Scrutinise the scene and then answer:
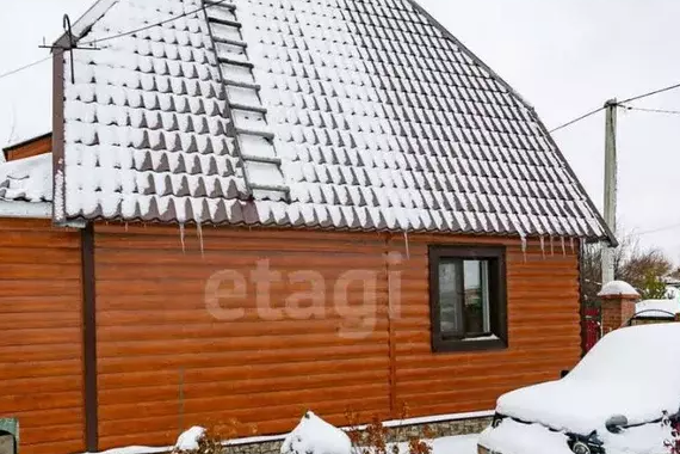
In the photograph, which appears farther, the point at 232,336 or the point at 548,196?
the point at 548,196

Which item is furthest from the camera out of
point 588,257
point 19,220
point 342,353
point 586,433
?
point 588,257

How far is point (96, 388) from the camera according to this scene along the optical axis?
22.8 ft

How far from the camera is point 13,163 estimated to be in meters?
7.74

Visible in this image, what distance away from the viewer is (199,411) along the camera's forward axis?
7.55 m

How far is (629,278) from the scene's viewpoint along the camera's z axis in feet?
117

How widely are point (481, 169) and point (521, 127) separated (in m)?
1.93

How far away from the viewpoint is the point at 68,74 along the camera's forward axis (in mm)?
7855

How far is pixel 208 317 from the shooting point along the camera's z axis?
7.77 meters

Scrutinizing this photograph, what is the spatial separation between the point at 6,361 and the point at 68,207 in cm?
182

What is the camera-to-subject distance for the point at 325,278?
868 centimetres

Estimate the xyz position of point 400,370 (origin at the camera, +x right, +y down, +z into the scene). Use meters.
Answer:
(0.86, 2.08, 9.09)

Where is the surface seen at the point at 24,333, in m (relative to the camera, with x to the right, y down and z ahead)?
(-3.47, 1.17, 6.74)

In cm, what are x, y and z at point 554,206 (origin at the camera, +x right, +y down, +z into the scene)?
(348, -31, 1074)

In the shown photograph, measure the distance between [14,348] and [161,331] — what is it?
161 cm

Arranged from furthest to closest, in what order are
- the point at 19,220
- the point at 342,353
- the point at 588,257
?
the point at 588,257 → the point at 342,353 → the point at 19,220

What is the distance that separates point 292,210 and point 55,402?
3575mm

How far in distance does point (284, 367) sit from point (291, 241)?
5.46ft

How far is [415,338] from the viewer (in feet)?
30.5

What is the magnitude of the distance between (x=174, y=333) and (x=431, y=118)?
5.64m

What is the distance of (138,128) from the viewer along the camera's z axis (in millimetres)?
7789

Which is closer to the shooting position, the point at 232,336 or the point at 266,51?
the point at 232,336

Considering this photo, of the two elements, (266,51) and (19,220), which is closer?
(19,220)
